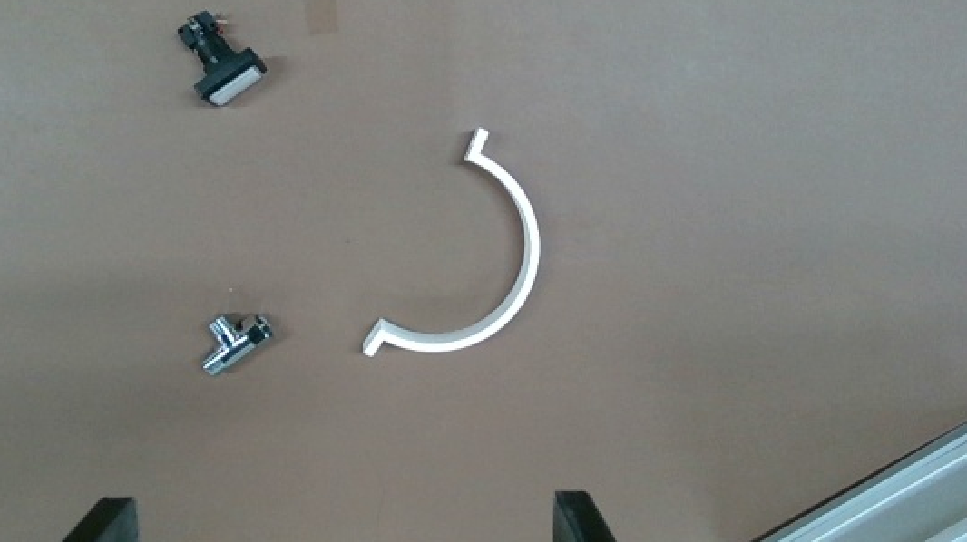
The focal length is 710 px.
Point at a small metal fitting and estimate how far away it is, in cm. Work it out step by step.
Pixel: (240, 336)
Opposite edges: (216, 318), (243, 356)
Span in pixels = √((243 − 216)² + (356 − 318)²) = 47 px
Actual span ≈ 3.7 cm
Depth = focal length × actual span ÷ span in pixels = 710 × 3.7 ÷ 47 = 55.9 cm
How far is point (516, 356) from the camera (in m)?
0.57
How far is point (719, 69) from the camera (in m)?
0.54
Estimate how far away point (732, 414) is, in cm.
58.0
